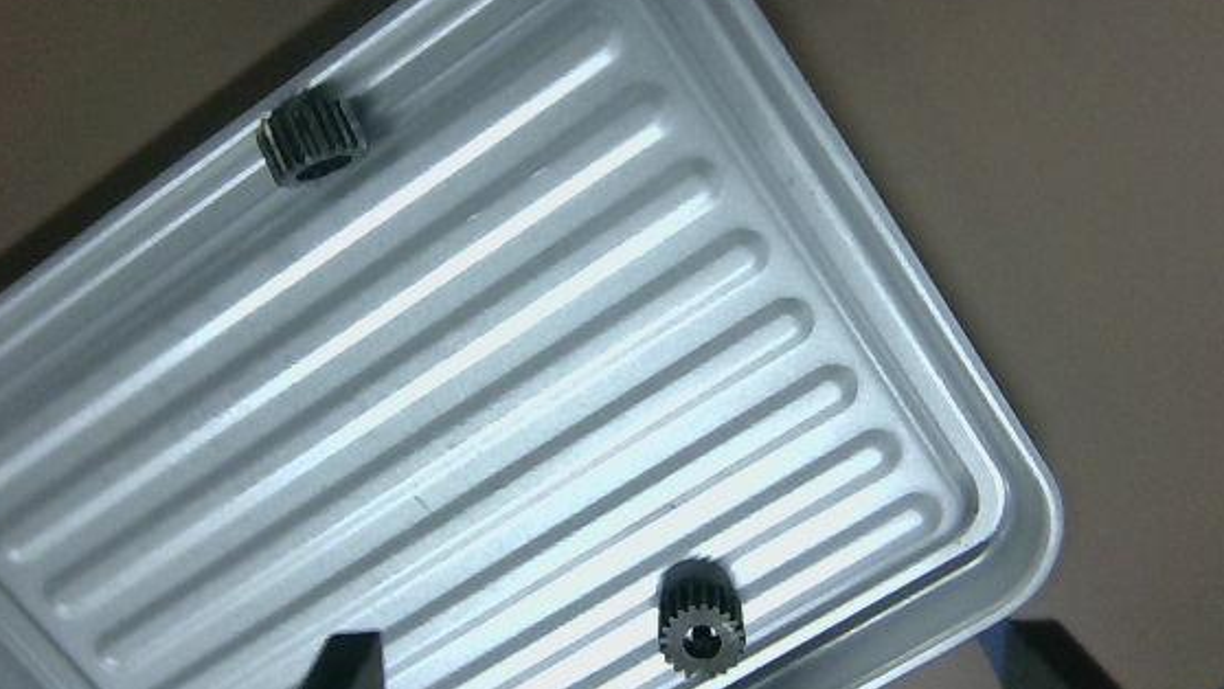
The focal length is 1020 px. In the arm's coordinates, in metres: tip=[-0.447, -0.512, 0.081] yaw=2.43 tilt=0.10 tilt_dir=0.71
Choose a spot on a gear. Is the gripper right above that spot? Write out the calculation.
Gear: at (703, 617)
Going straight down, the gripper lands at: (666, 441)
Gap right in the picture ≈ 0.008 m
Gap up in the picture ≈ -0.042 m
Picture right, in the arm's axes = (cos(yaw), sin(yaw)) = (cos(2.43), sin(2.43)) = (-0.757, 0.653)
Picture up, in the arm's axes = (-sin(yaw), cos(yaw)) = (-0.653, -0.757)
Move = gap right × picture right + gap up × picture up = 0.008 × (-0.757, 0.653) + (-0.042) × (-0.653, -0.757) = (0.021, 0.037) m
Goal = tip + move = (-0.447, -0.512) + (0.021, 0.037) = (-0.426, -0.475) m
Distance to move = √(0.021² + 0.037²) = 0.043 m
Lined up (within 0.02 m)? 0.043 ≥ 0.02, so no
